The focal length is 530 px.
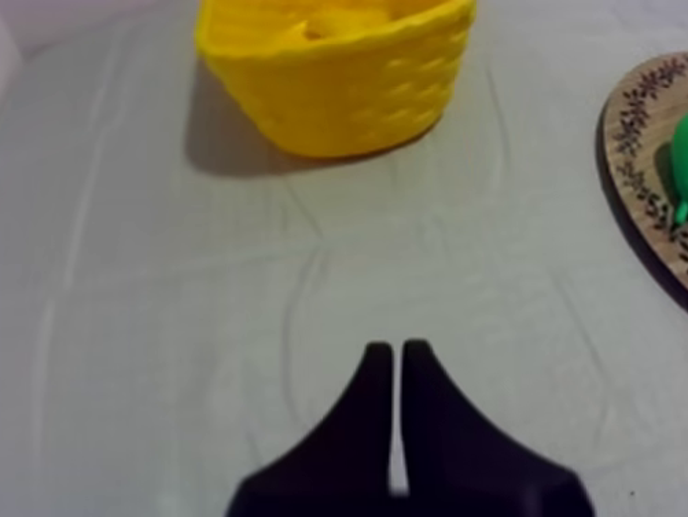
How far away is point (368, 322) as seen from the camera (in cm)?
31.0

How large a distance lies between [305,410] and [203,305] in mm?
101

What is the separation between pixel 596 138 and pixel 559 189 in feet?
0.222

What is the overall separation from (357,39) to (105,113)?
325mm

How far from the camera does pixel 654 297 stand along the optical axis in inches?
11.24

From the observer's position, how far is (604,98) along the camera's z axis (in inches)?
15.47

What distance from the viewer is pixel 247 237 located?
36.3 centimetres

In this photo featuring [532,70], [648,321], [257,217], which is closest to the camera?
[648,321]

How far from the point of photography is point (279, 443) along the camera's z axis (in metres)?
0.276

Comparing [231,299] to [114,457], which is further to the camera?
[231,299]

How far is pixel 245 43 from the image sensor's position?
438 mm

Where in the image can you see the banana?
(330, 19)

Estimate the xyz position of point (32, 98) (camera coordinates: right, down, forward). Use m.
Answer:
(-0.382, -0.192, 0.543)

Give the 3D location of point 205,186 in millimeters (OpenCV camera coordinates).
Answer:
(-108, -55, 399)

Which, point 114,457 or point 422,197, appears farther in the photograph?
point 422,197

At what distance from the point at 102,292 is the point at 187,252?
2.82 inches

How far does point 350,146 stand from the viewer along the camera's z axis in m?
0.369

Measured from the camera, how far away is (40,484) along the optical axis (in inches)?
10.90
